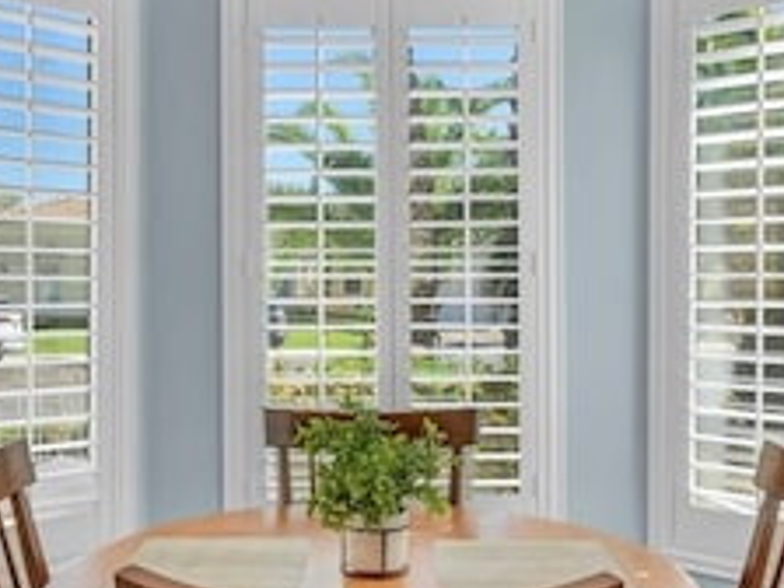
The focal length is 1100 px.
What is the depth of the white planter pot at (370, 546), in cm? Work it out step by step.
Edge pixels: (339, 550), (410, 550)
Physical size ≈ 12.8 cm
Size in pixels = 410 - 339 = 71 px
Distance from the camera = focal length · physical size / size in pixels = 1100 · 12.8 / 71 = 198.3 cm
